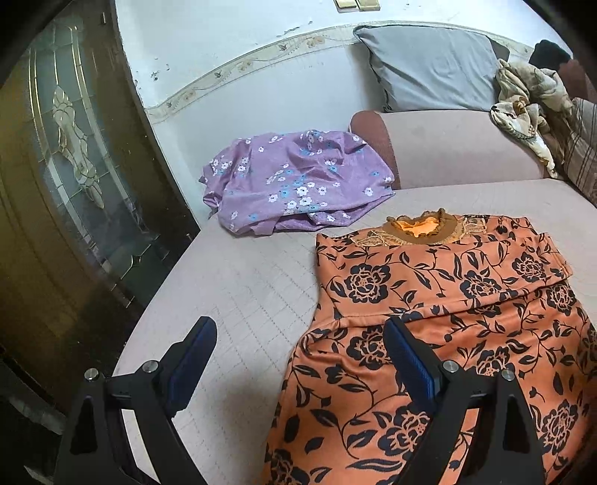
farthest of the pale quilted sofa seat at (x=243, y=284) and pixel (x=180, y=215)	pixel (x=180, y=215)
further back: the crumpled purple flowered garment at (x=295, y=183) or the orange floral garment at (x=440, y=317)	the crumpled purple flowered garment
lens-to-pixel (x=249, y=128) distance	0.844 m
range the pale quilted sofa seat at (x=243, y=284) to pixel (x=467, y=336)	0.378 m
